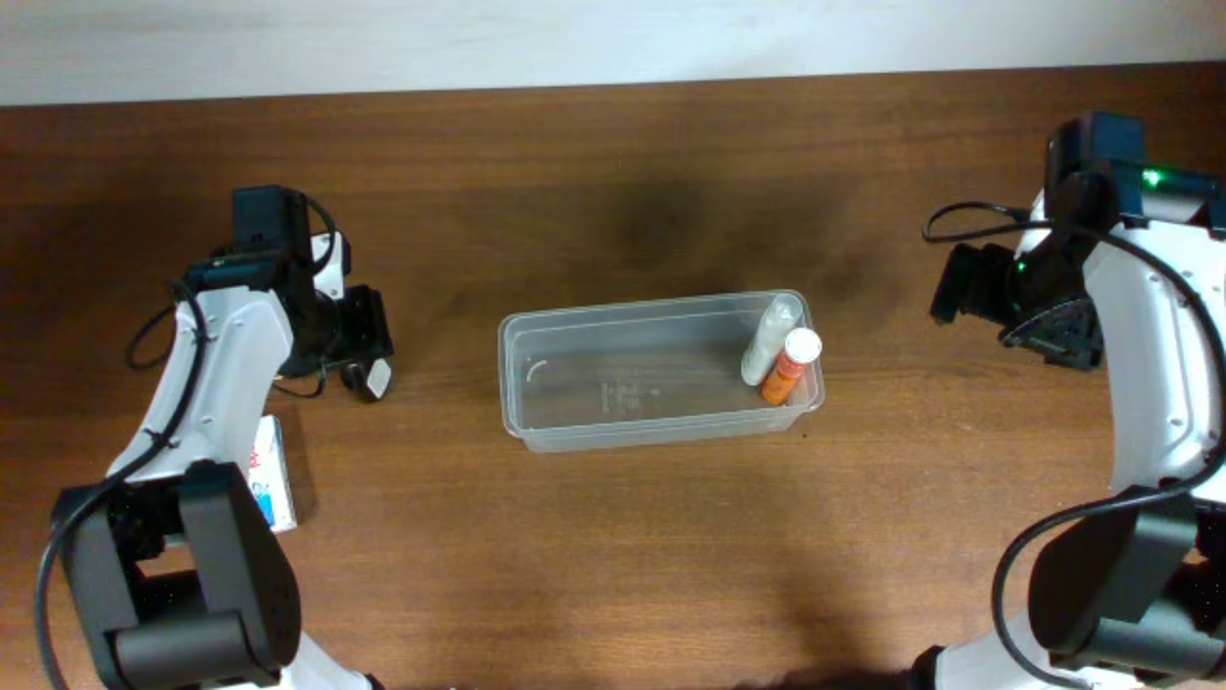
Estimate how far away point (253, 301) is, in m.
0.585
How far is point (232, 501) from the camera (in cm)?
44.6
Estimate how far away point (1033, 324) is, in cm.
69.8
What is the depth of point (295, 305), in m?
0.639
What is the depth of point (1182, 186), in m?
0.540
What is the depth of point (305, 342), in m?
0.721
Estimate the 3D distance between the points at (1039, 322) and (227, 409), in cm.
59.4
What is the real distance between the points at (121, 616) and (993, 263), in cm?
66.3
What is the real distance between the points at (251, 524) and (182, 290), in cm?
21.8
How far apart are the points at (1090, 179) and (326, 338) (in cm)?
59.0
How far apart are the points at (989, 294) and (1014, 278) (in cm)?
2.8
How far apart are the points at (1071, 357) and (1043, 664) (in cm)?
28.3
